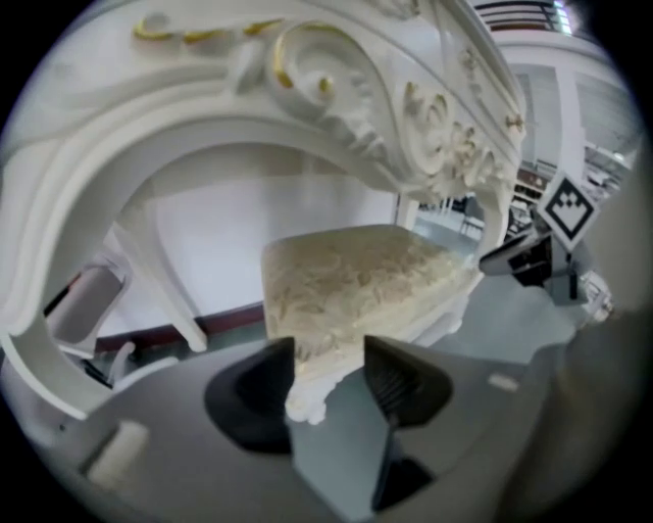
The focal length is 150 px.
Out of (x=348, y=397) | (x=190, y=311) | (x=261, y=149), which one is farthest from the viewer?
(x=190, y=311)

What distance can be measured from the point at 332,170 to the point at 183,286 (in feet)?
2.052

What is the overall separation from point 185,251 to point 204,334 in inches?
13.35

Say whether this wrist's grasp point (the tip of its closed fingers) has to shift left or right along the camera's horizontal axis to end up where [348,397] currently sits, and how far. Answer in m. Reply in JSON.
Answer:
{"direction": "right", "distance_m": 0.063}

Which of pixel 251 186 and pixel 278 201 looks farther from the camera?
pixel 278 201

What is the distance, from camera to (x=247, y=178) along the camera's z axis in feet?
1.184

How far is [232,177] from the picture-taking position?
342 millimetres

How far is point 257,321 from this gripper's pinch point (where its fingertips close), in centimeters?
59.0

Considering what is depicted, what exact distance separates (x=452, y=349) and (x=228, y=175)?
96.0 cm

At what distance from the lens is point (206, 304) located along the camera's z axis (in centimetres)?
46.9

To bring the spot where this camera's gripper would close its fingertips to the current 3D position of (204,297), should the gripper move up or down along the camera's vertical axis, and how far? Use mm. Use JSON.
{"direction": "down", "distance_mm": 70}

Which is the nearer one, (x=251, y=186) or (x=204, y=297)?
(x=251, y=186)

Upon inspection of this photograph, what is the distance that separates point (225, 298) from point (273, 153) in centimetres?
50.3

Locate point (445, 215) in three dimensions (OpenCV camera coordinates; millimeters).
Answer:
(3393, -1359, 3602)

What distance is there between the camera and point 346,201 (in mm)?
524

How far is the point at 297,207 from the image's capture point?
464 mm

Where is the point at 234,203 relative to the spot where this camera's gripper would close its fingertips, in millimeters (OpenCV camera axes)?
(-263, -219, 268)

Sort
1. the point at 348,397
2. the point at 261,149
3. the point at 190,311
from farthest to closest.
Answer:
the point at 190,311, the point at 348,397, the point at 261,149

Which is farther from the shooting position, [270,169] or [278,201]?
[278,201]

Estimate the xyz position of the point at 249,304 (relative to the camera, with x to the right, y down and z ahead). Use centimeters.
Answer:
(-29.5, 16.3, 55.1)

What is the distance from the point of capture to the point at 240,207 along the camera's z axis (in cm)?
39.1

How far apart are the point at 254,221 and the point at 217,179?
156mm

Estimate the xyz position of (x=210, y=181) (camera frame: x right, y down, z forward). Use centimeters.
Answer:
(-30.3, -21.6, 32.2)

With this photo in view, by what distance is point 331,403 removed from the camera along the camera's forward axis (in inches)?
14.66

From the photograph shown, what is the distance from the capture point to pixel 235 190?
1.189 ft

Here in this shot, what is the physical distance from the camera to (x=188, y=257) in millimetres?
379

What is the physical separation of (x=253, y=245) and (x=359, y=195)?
0.411 meters
